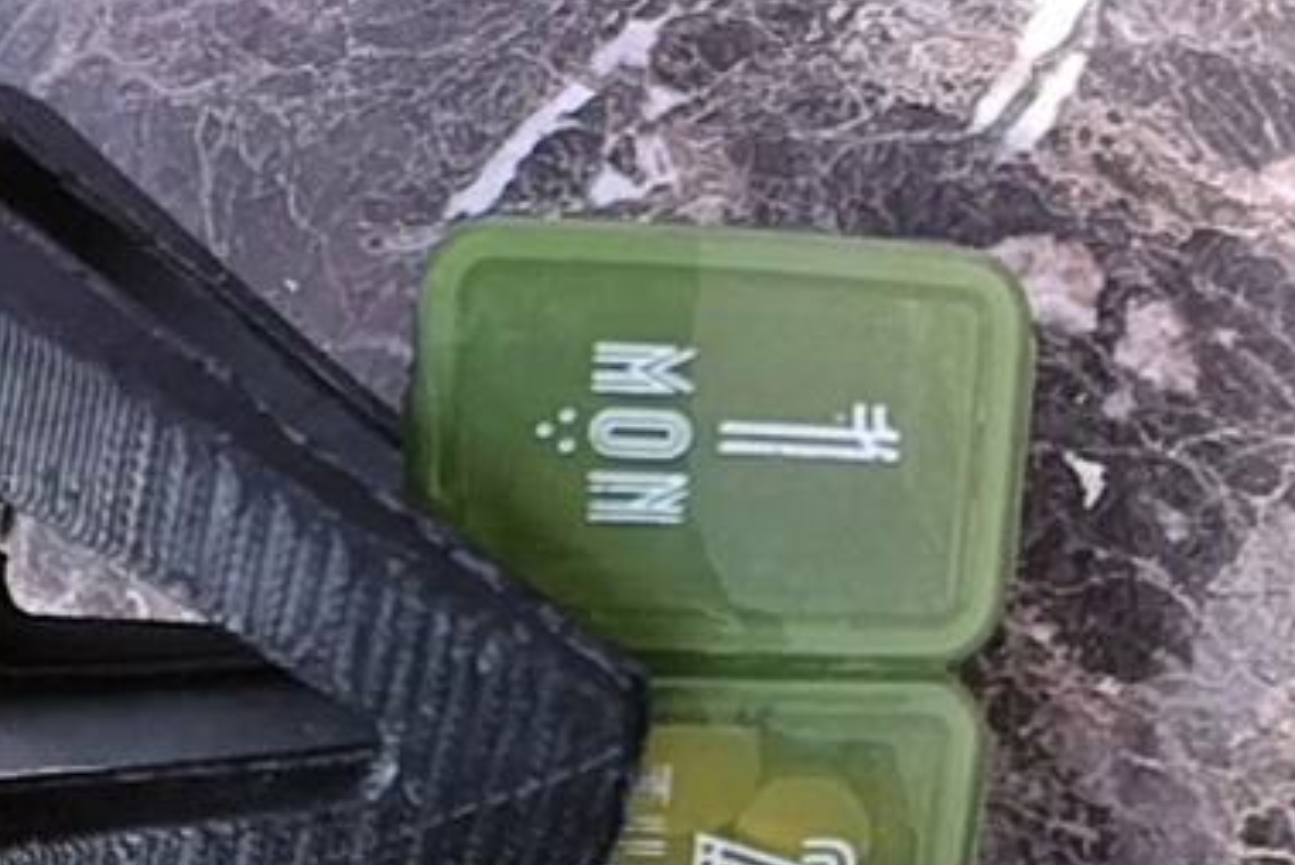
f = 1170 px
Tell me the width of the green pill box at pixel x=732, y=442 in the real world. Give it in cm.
2.9 centimeters or so.
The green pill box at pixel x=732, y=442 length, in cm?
I'd put the green pill box at pixel x=732, y=442 at 4.1 centimeters.
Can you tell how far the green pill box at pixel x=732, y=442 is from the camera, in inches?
Around 3.0 inches.
